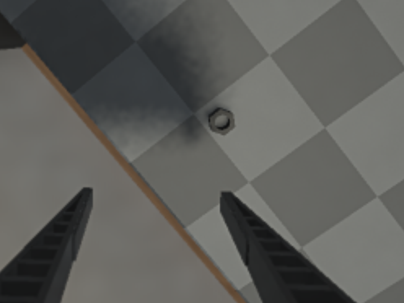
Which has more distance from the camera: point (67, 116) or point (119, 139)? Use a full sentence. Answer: In this photo, of point (119, 139) and point (67, 116), the more distant one is point (67, 116).
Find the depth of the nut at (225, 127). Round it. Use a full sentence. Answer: From the lens, the nut at (225, 127) is about 22 centimetres away.
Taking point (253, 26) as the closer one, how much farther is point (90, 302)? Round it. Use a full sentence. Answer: The camera's distance to point (90, 302) is greater than its distance to point (253, 26) by 23 centimetres.
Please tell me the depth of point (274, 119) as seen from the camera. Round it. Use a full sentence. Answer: From the look of it, point (274, 119) is 23 centimetres from the camera.
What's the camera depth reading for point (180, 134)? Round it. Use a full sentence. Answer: The range from the camera to point (180, 134) is 22 centimetres.
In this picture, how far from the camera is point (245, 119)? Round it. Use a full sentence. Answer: From the look of it, point (245, 119) is 22 centimetres from the camera.
